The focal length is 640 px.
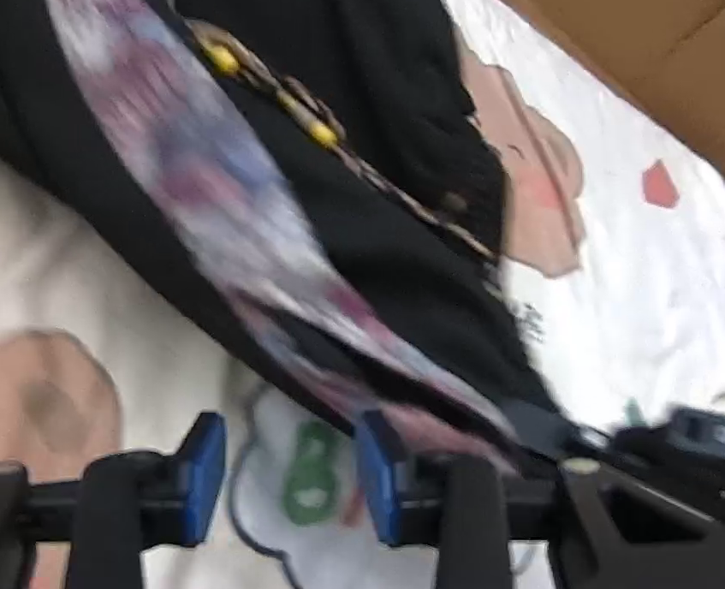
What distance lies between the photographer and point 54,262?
0.833 ft

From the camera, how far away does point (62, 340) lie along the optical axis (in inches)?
9.69

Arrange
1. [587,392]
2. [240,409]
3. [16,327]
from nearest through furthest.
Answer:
[16,327] < [240,409] < [587,392]

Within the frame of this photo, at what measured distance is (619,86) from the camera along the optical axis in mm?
674

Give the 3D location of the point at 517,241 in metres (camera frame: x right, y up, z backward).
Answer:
(0.109, 0.036, -0.430)

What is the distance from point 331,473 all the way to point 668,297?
1.231ft

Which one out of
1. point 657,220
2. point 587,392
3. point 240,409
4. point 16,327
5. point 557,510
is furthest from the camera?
point 657,220

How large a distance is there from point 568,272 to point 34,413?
0.366 metres

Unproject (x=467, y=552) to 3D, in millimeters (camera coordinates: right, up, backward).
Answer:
(14, -32, -74)

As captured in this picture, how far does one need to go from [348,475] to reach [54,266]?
0.170m

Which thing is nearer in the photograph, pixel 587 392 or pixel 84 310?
pixel 84 310

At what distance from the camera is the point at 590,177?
0.518 m

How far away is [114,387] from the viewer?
0.828 feet

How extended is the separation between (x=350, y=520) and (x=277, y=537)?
3.9 centimetres

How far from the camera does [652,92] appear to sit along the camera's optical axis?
0.663m

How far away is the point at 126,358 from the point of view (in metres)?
0.260

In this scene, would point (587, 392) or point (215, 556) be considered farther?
point (587, 392)

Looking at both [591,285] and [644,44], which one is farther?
[644,44]

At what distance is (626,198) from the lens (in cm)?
54.1

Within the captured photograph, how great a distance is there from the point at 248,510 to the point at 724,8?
2.194 feet

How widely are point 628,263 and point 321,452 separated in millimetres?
337

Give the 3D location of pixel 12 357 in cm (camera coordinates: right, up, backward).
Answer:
(-14.5, -2.7, -23.2)

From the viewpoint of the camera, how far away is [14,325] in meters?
0.235
